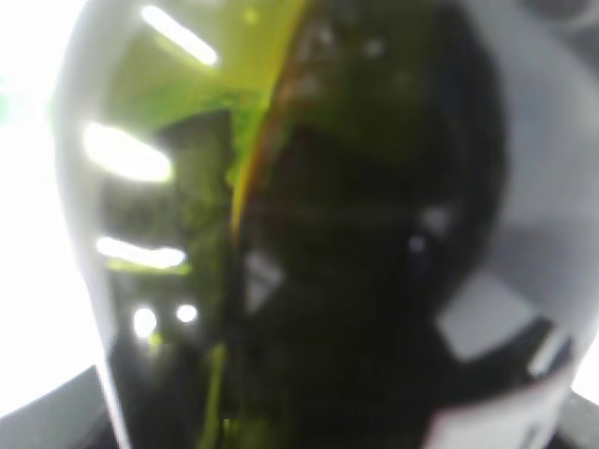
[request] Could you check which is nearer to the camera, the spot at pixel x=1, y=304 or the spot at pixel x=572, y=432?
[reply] the spot at pixel x=572, y=432
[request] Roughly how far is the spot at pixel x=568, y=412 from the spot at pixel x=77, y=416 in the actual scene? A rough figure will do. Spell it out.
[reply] three inches
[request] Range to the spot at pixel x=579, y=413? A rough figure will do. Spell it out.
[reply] three inches
